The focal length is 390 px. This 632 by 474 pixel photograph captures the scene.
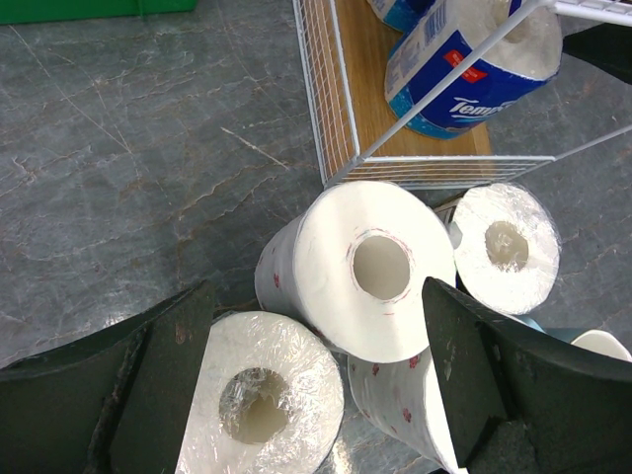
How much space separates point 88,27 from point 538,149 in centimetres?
47.6

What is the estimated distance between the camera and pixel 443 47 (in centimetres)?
29.0

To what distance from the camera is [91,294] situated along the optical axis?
10.96 inches

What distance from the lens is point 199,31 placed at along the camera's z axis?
0.341 metres

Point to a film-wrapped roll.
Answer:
(262,405)

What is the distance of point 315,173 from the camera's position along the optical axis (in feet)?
1.163

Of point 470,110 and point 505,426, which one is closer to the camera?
point 505,426

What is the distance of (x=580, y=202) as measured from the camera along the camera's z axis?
46.5 cm

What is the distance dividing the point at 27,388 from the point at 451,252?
0.233 m

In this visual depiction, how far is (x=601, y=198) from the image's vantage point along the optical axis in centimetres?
48.0

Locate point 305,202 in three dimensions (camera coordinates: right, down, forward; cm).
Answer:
(-1.4, -3.2, 34.6)

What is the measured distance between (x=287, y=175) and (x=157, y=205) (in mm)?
112

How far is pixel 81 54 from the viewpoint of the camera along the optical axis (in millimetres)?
304

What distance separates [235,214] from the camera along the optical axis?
0.324 m

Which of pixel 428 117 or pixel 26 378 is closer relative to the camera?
pixel 26 378

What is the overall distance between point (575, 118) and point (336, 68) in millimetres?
355

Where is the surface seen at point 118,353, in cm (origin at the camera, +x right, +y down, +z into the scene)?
(-4.4, 2.5, 8.3)

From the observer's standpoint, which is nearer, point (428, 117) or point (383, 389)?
point (383, 389)
